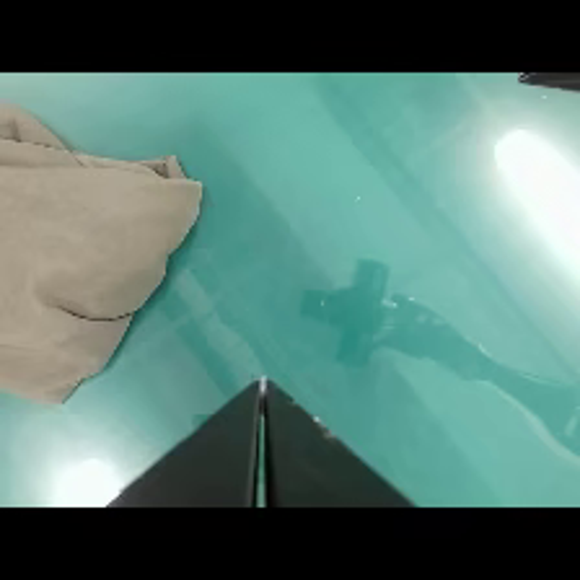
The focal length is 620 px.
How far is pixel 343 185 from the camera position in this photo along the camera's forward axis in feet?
1.46

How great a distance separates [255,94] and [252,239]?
0.373 feet

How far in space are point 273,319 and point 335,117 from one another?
0.523 feet

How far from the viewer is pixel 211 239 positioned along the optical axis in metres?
0.43

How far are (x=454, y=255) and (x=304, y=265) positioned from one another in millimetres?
107

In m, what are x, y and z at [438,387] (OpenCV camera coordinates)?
(0.113, 0.058, 0.416)

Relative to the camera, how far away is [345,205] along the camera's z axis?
442mm

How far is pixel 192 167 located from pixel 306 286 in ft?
0.39

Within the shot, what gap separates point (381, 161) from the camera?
17.78 inches

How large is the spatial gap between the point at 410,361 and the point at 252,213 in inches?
5.86

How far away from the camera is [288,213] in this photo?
43.8 centimetres

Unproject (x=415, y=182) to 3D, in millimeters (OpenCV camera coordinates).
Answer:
(105, -85, 449)

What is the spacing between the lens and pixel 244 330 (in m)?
0.42

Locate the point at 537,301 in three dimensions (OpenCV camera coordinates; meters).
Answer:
(0.186, 0.001, 0.433)

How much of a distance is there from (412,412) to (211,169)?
22.0 cm

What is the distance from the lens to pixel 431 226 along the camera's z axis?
1.448ft

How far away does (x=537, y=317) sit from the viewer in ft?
1.41

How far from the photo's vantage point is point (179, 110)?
0.46 meters
